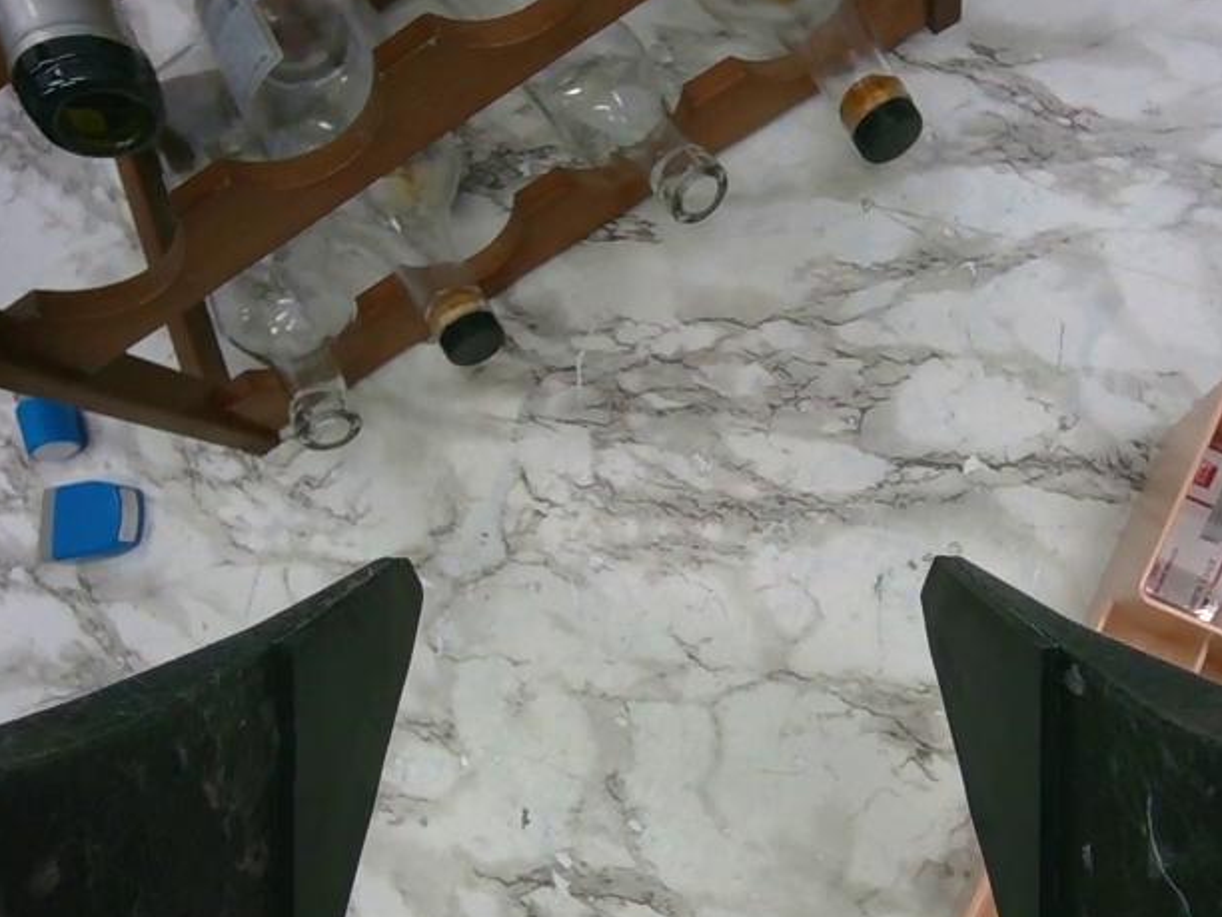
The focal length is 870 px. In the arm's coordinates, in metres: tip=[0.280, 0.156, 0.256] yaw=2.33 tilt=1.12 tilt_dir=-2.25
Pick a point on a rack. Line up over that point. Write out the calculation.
Rack: at (36, 346)
Where the gripper would land: (843, 633)
Offset right in the picture: about -0.301 m
Offset up in the picture: about 0.112 m
Picture right, in the arm's axes = (cos(yaw), sin(yaw)) = (cos(2.33), sin(2.33)) = (-0.688, 0.725)
Picture up, in the arm's axes = (-sin(yaw), cos(yaw)) = (-0.725, -0.688)
Move = offset right * picture right + offset up * picture up = -0.301 * (-0.688, 0.725) + 0.112 * (-0.725, -0.688) = (0.126, -0.295) m
Goal = tip + move = (0.280, 0.156) + (0.126, -0.295) = (0.406, -0.139) m
Distance to move = sqrt(0.126^2 + (-0.295)^2) = 0.321 m
Lined up before moving (within 0.02 m)? 0.321 >= 0.02, so no
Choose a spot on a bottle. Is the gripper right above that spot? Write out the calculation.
Bottle: at (84, 80)
Where the gripper would land: (843, 633)
Offset right in the picture: about -0.134 m
Offset up in the picture: about 0.115 m
Picture right, in the arm's axes = (cos(yaw), sin(yaw)) = (cos(2.33), sin(2.33)) = (-0.688, 0.725)
Picture up, in the arm's axes = (-sin(yaw), cos(yaw)) = (-0.725, -0.688)
Move = offset right * picture right + offset up * picture up = -0.134 * (-0.688, 0.725) + 0.115 * (-0.725, -0.688) = (0.009, -0.176) m
Goal = tip + move = (0.280, 0.156) + (0.009, -0.176) = (0.289, -0.020) m
Distance to move = sqrt(0.009^2 + (-0.176)^2) = 0.176 m
Lined up (within 0.02 m)? 0.176 >= 0.02, so no
